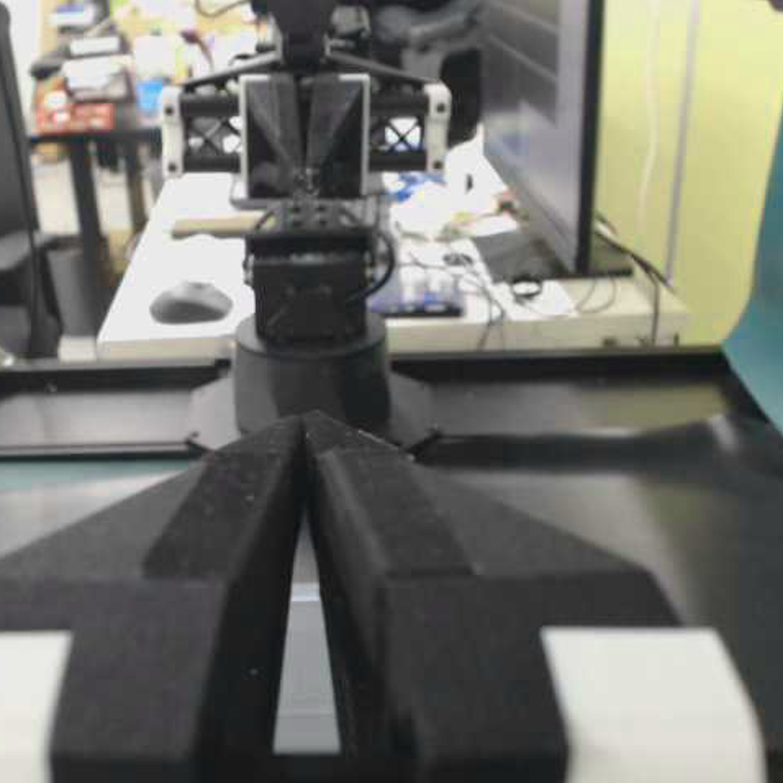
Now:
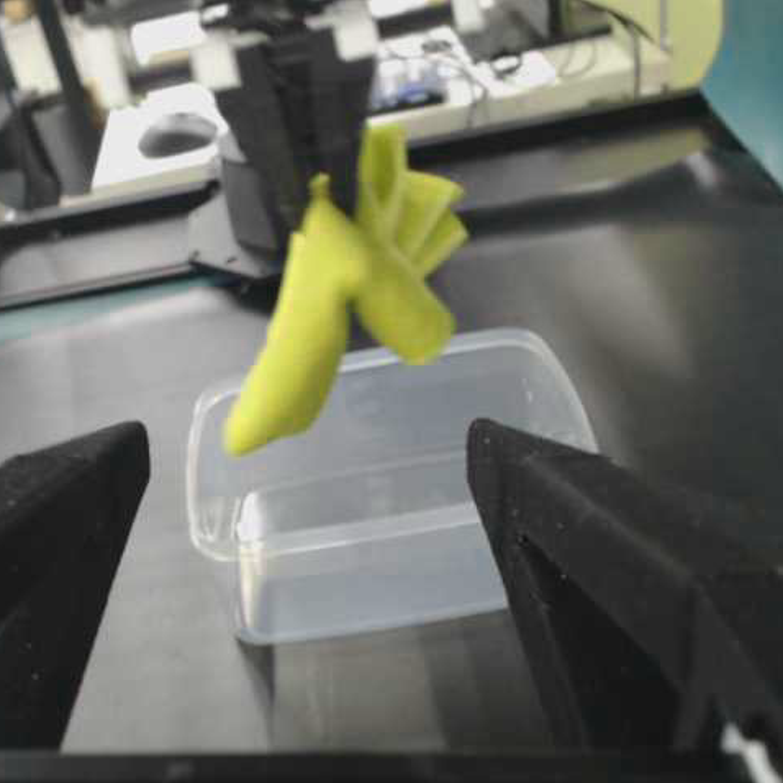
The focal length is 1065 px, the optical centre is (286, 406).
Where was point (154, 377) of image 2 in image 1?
hidden
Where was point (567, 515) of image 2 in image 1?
on the gripper
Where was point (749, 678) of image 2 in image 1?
on the gripper
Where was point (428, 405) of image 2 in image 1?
hidden
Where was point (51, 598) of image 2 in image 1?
on the gripper
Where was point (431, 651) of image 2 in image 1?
out of view
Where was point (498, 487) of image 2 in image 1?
on the gripper
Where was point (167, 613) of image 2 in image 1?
out of view
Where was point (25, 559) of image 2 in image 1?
on the gripper
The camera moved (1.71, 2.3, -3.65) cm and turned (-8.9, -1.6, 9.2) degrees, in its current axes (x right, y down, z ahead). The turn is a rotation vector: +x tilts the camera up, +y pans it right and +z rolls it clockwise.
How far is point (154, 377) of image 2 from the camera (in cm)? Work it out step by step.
Same point in image 1: hidden, so can't triangulate
Estimated depth ≈ 65.6 cm
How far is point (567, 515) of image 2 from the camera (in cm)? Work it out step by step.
Same point in image 1: it moves with the camera, so can't triangulate
Estimated depth ≈ 11.0 cm
